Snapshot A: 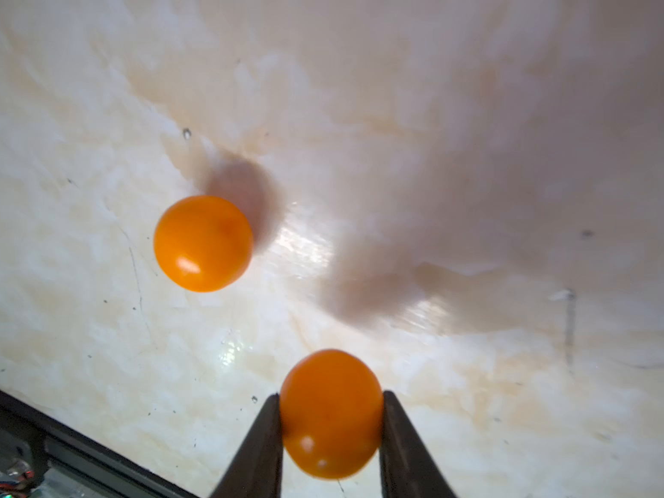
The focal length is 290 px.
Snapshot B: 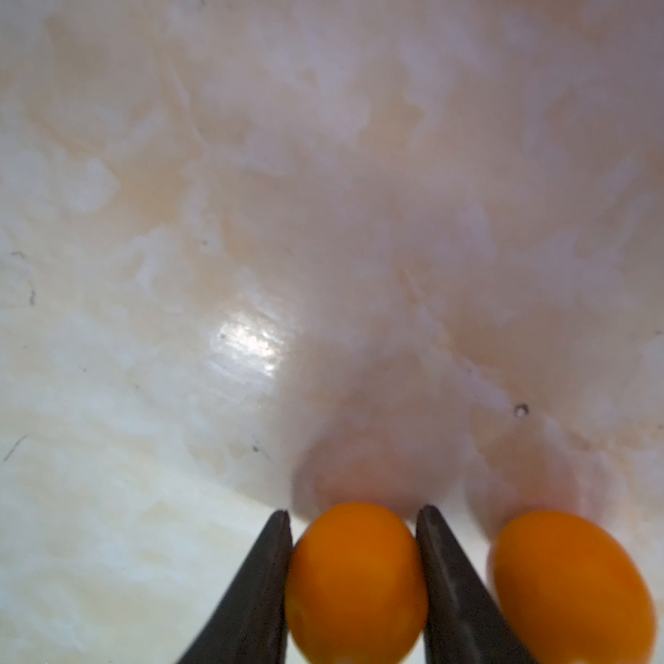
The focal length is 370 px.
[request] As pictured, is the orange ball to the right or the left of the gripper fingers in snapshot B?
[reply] right
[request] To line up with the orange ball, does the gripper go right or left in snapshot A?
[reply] left
